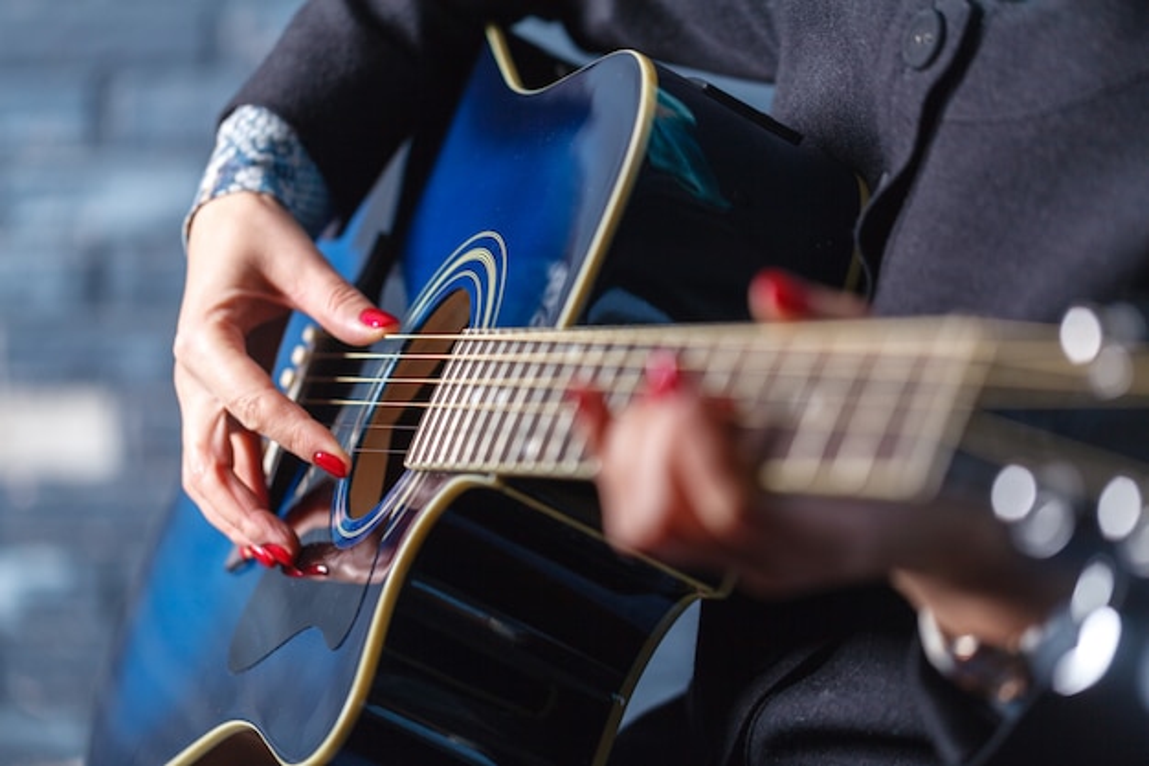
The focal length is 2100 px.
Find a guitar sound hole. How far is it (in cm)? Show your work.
Pixel: (404, 405)
Opposite edges: (351, 517), (457, 291)
Size in pixels = √((457 − 351)² + (517 − 291)²) = 250 px
Actual size ≈ 9.7 cm
Distance from the camera = focal length × actual size / size in pixels = 2100 × 9.7 / 250 = 81.5 cm
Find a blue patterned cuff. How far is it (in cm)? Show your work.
Pixel: (265, 168)
Opposite edges: (215, 140), (333, 210)
Size in pixels = √((333 − 215)² + (210 − 140)²) = 137 px
Actual size ≈ 6.3 cm
Distance from the camera = focal length × actual size / size in pixels = 2100 × 6.3 / 137 = 96.6 cm
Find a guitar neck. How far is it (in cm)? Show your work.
Pixel: (771, 394)
Opposite edges: (430, 405), (1085, 388)
Size in pixels = √((1085 − 430)² + (405 − 388)²) = 655 px
Actual size ≈ 18.8 cm
Distance from the camera = focal length × actual size / size in pixels = 2100 × 18.8 / 655 = 60.3 cm
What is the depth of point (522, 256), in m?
0.776
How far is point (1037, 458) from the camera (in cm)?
57.3
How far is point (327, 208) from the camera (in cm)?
99.3
